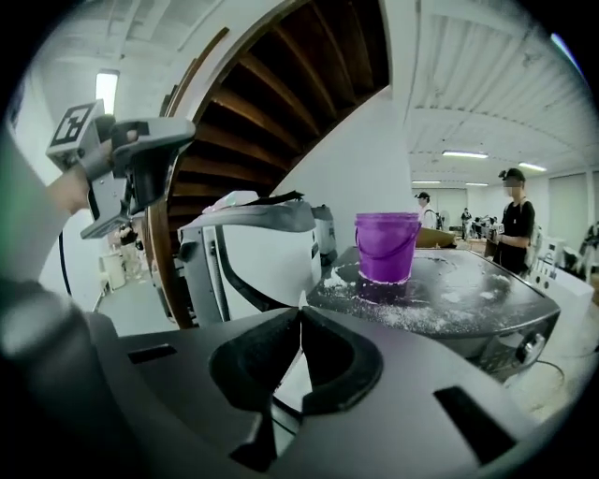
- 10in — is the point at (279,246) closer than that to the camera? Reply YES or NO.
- NO
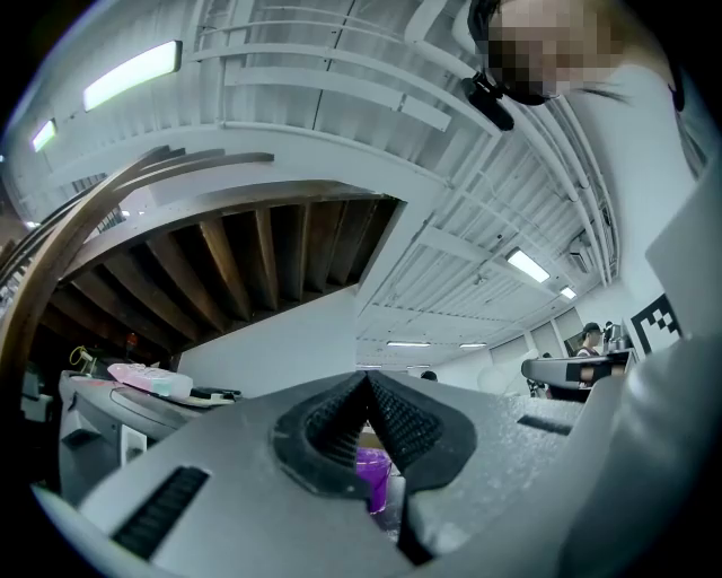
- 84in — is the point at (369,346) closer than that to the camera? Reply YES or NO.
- NO
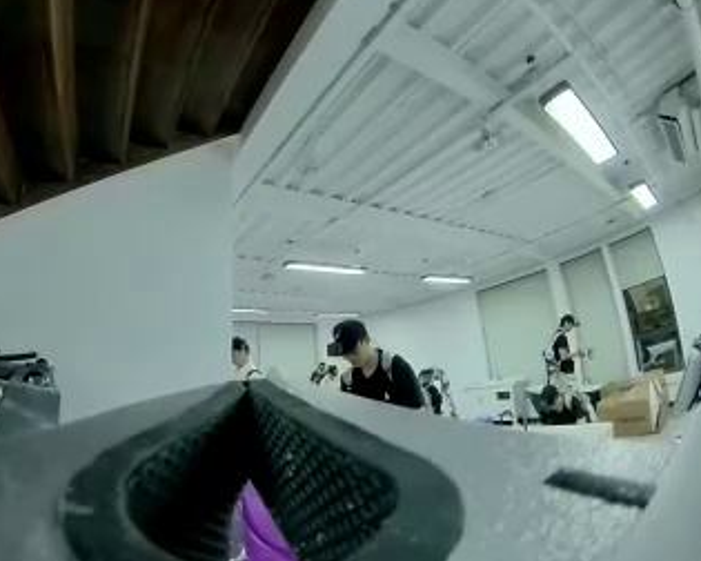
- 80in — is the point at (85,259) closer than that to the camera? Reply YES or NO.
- YES
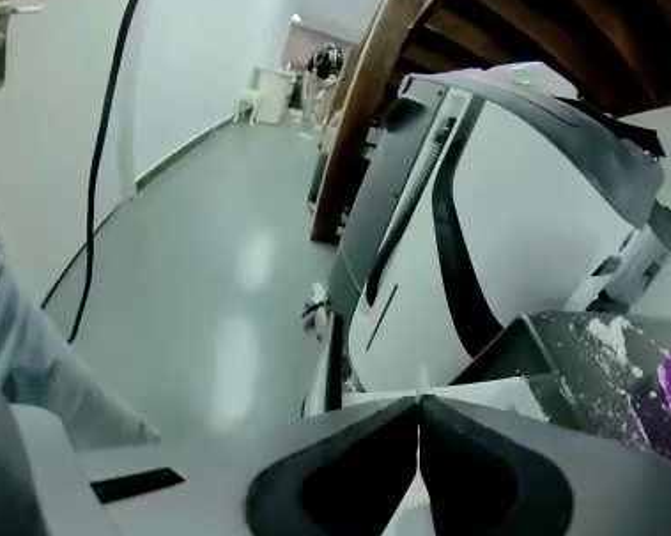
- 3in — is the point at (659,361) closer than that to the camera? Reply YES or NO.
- NO
